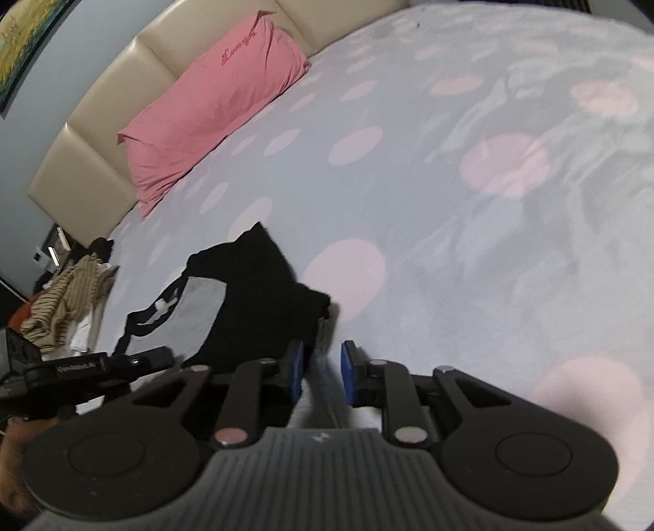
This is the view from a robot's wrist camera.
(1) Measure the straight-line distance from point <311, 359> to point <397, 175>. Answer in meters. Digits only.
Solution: 0.169
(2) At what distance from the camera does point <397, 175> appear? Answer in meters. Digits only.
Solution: 0.250
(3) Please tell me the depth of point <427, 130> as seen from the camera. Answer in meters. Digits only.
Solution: 0.265
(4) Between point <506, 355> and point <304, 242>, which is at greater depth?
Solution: point <304, 242>
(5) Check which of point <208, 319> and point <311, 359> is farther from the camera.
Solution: point <208, 319>
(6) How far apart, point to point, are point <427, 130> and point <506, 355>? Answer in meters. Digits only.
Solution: 0.229
